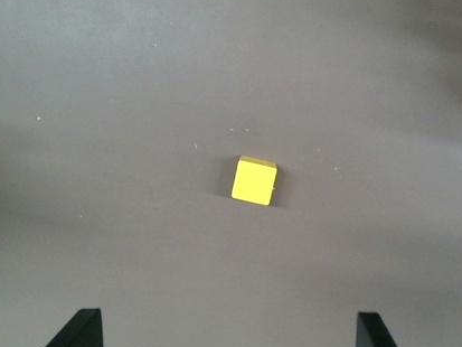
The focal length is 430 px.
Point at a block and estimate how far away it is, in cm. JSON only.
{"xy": [254, 180], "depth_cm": 56.3}
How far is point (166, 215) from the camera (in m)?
0.609
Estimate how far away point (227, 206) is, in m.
0.605
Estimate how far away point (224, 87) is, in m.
0.579
